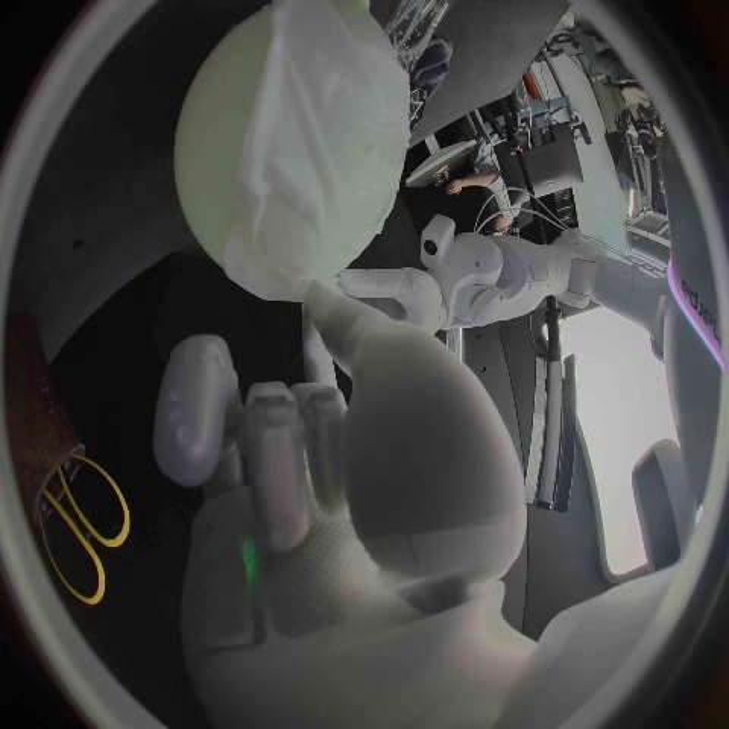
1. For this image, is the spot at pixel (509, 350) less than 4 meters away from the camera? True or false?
true
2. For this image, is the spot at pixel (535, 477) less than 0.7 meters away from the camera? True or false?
true
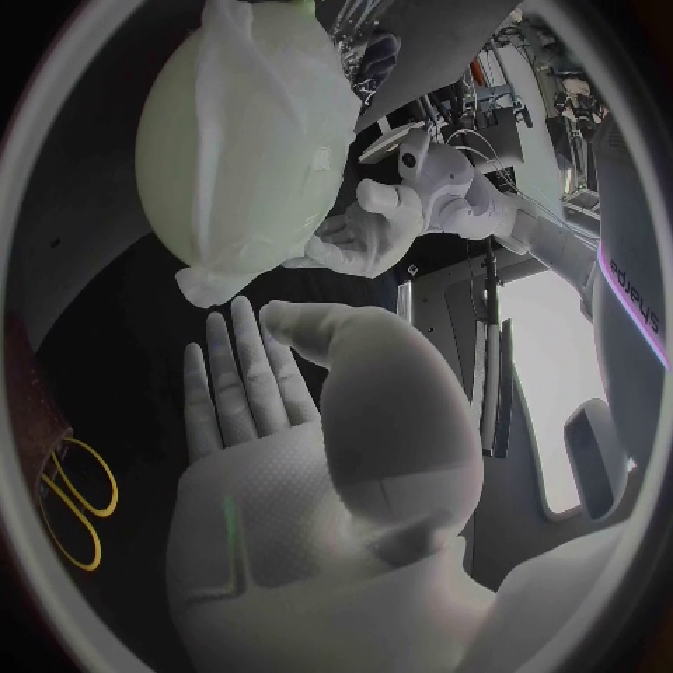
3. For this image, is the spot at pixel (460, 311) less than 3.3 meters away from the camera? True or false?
true
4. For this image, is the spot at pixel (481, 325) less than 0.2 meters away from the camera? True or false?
false
